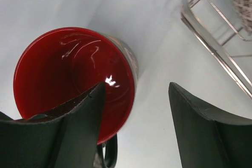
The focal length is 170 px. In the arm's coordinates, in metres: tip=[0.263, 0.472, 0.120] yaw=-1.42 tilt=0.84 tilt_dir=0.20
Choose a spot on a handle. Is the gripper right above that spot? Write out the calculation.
Handle: pixel (110, 152)
Spot straight below the gripper: (140, 71)
Offset right in the image ≈ -0.028 m
Offset up in the image ≈ -0.078 m
Image right, in the arm's axes = (cos(yaw), sin(yaw)) = (cos(-1.42), sin(-1.42)) = (0.150, -0.989)
Image up, in the arm's axes = (-sin(yaw), cos(yaw)) = (0.989, 0.150)
Move = offset right × image right + offset up × image up = -0.028 × (0.150, -0.989) + (-0.078) × (0.989, 0.150) = (-0.081, 0.016) m
New position = tip + move = (0.263, 0.472) + (-0.081, 0.016) = (0.182, 0.488) m
Length of the move = √((-0.081)² + 0.016²) = 0.083 m
Lined up (within 0.02 m)? 0.083 ≥ 0.02, so no
